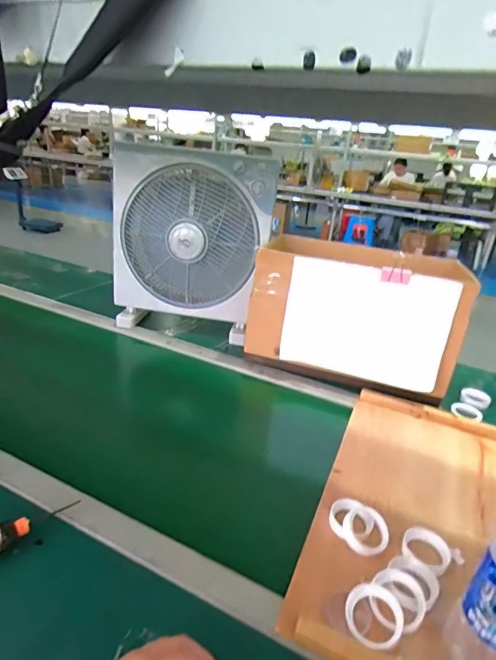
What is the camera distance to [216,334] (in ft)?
3.313

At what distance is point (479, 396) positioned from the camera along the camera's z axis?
0.837 m

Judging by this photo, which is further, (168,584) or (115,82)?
(115,82)

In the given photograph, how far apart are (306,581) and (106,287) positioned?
3.450ft

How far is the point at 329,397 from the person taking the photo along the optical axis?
0.839 meters

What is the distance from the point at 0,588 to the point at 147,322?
2.319 ft

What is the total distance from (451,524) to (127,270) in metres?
0.885

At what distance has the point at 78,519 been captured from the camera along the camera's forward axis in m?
0.491

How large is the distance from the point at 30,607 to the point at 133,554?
10.8 centimetres

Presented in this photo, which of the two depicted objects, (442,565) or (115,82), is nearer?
(442,565)

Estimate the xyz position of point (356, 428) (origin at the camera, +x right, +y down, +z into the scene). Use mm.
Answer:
(192, 176, 711)

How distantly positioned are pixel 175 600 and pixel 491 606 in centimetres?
29.4

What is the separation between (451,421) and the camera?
29.30 inches

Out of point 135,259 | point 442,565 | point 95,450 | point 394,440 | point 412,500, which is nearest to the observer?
point 442,565

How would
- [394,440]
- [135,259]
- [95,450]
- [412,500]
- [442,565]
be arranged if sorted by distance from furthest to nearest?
1. [95,450]
2. [135,259]
3. [394,440]
4. [412,500]
5. [442,565]

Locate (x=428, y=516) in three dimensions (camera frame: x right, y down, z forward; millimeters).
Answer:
(249, 257, 550)

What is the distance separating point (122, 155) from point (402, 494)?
3.009 ft

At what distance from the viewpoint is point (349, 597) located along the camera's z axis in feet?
1.364

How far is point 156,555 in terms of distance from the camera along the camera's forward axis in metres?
0.473

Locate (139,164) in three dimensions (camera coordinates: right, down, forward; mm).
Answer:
(-253, -388, 937)

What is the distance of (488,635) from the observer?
0.342 metres

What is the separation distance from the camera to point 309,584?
1.434ft

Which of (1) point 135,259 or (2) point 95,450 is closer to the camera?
(1) point 135,259
